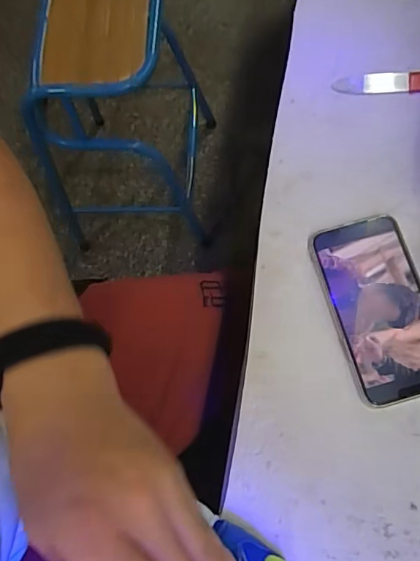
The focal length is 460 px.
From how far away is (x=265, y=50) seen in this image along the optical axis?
136.1 centimetres

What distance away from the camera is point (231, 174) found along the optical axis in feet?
4.204

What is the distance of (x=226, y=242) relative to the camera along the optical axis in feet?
4.061

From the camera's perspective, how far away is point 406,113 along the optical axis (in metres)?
0.467

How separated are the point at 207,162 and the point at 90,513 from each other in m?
1.205

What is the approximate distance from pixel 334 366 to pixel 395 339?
2.16 inches

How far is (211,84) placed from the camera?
140.8cm

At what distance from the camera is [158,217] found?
4.213ft

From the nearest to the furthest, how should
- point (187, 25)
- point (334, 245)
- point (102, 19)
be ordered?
1. point (334, 245)
2. point (102, 19)
3. point (187, 25)

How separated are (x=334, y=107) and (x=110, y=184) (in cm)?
94.9

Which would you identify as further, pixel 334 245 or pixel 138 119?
pixel 138 119

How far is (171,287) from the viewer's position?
0.625 m

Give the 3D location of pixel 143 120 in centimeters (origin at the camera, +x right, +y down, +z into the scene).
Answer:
(-18.6, -44.8, 140.7)

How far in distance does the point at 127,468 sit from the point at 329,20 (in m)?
0.496

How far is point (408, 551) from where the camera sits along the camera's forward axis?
0.322m

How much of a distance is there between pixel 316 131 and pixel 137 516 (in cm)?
38.8

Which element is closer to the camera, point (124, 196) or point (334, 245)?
point (334, 245)

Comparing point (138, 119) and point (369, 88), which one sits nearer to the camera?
point (369, 88)

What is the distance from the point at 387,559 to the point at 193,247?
0.996m

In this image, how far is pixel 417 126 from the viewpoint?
463 mm

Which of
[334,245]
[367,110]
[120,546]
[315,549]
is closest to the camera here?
[120,546]

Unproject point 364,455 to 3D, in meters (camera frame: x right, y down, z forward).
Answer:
(0.125, 0.142, 0.353)

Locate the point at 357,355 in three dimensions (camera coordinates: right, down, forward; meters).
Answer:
(0.123, 0.063, 0.373)
